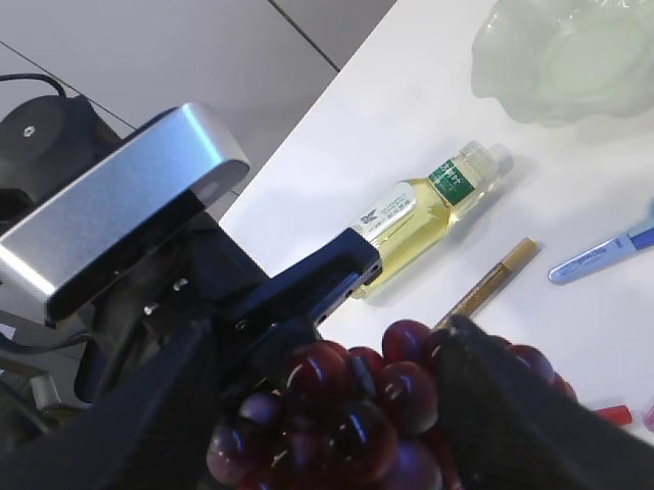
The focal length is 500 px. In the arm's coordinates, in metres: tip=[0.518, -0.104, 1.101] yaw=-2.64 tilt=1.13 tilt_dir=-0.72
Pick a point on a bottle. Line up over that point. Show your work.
Bottle: at (429, 209)
Going straight down, the gripper lands at: (607, 473)
Error right in the picture ≈ -0.083 m
Error up in the picture ≈ 0.243 m
Picture right, in the arm's axes = (cos(yaw), sin(yaw)) = (cos(-2.64), sin(-2.64)) = (-0.877, -0.481)
Picture up, in the arm's axes = (-sin(yaw), cos(yaw)) = (0.481, -0.877)
Move = error right × picture right + error up × picture up = -0.083 × (-0.877, -0.481) + 0.243 × (0.481, -0.877) = (0.190, -0.173) m
Goal = tip + move = (0.518, -0.104) + (0.190, -0.173) = (0.708, -0.277) m
Length of the move = √(0.190² + (-0.173)²) = 0.257 m
Already lined up (within 0.02 m)? 0.257 ≥ 0.02, so no
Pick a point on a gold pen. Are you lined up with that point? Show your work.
Gold pen: at (491, 281)
Going straight down, the gripper lands at: (607, 473)
Error right in the picture ≈ -0.047 m
Error up in the picture ≈ 0.162 m
Picture right, in the arm's axes = (cos(yaw), sin(yaw)) = (cos(-2.64), sin(-2.64)) = (-0.877, -0.481)
Picture up, in the arm's axes = (-sin(yaw), cos(yaw)) = (0.481, -0.877)
Move = error right × picture right + error up × picture up = -0.047 × (-0.877, -0.481) + 0.162 × (0.481, -0.877) = (0.119, -0.119) m
Goal = tip + move = (0.518, -0.104) + (0.119, -0.119) = (0.637, -0.223) m
Length of the move = √(0.119² + (-0.119)²) = 0.168 m
Lined up (within 0.02 m)? 0.168 ≥ 0.02, so no
